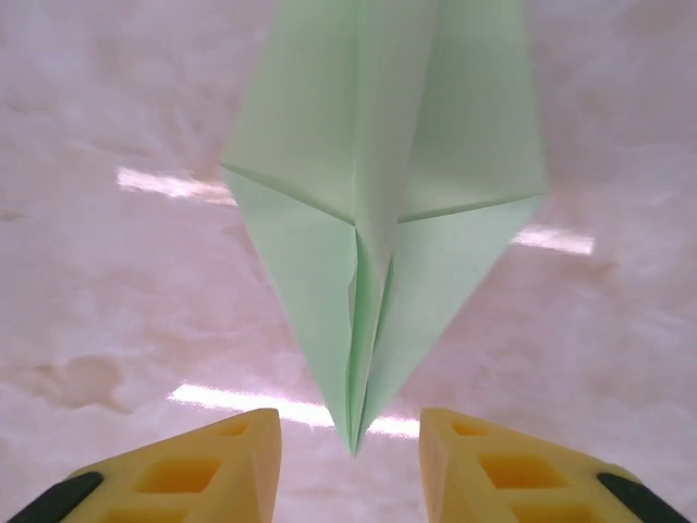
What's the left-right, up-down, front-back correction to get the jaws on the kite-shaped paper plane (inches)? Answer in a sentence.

Expressed in the hand's own frame, the displacement to the kite-shaped paper plane is 0.5 inches right, 1.1 inches up and 3.3 inches forward.

